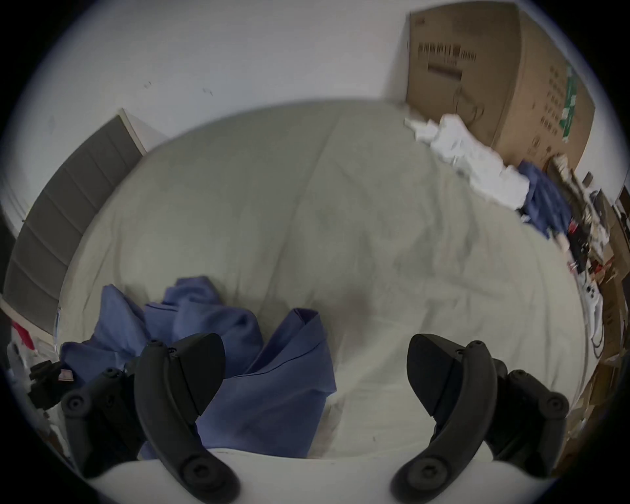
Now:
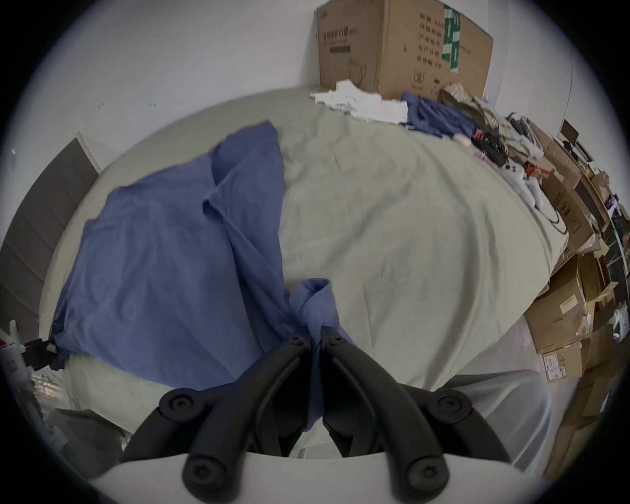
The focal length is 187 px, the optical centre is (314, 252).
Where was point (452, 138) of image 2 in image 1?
[555, 238]
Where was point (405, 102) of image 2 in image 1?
[527, 181]
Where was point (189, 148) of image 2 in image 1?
[247, 181]
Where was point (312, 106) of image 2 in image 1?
[415, 146]
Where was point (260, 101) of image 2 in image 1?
[341, 114]
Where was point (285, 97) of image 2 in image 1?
[373, 116]
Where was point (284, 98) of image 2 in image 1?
[372, 118]
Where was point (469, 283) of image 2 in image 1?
out of view
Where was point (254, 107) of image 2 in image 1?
[336, 125]
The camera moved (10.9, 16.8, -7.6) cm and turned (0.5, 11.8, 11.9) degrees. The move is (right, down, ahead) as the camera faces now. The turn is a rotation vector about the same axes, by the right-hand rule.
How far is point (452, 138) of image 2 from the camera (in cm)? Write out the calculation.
Same point in image 1: (555, 238)
Lens distortion: too large to triangulate
Estimated depth ~ 35.7 cm
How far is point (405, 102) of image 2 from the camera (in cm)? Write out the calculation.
Same point in image 1: (527, 181)
Lens distortion: too large to triangulate
Estimated depth ~ 35.1 cm
